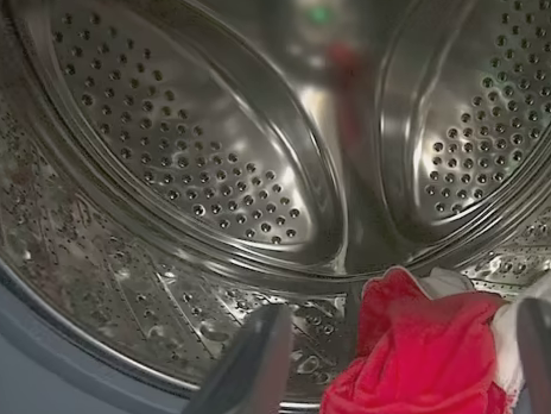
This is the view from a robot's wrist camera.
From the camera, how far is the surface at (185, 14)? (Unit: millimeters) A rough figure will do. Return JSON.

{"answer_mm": 512}

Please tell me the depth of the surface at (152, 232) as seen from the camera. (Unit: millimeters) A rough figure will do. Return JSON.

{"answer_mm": 572}

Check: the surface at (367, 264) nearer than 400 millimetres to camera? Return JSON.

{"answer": false}

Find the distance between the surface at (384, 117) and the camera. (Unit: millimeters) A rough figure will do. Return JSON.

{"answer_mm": 515}

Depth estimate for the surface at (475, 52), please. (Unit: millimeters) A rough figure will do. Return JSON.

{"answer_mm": 486}

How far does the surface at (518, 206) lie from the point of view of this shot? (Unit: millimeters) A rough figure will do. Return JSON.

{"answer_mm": 513}

